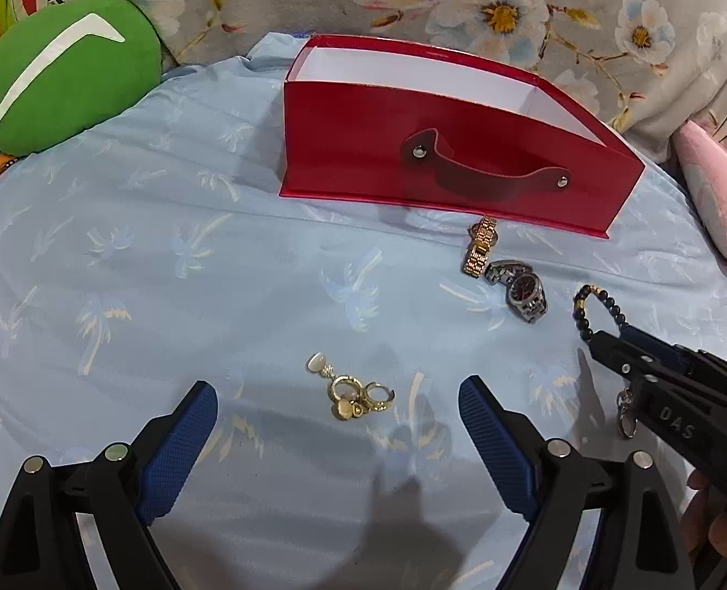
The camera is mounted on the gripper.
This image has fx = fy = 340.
farther one between the spot at pixel (428, 416) and the red box located at (444, 152)	the red box located at (444, 152)
camera range to the spot at pixel (65, 362)	129 mm
nearer item, the spot at pixel (538, 322) vs the spot at pixel (297, 160)	the spot at pixel (538, 322)
range delta the spot at pixel (375, 381) minus the spot at pixel (407, 489)	32 mm
range to the spot at pixel (431, 376)	162 mm
true distance the red box located at (444, 152) to the spot at pixel (375, 381)	152 mm
